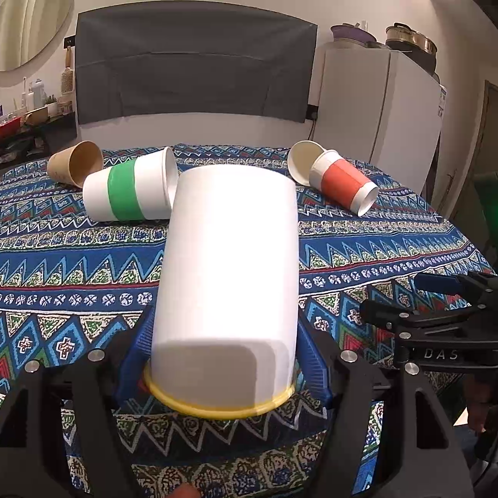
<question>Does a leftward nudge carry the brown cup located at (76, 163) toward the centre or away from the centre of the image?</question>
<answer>away from the centre</answer>
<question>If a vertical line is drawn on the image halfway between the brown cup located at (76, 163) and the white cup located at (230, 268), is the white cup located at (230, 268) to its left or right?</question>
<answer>right</answer>
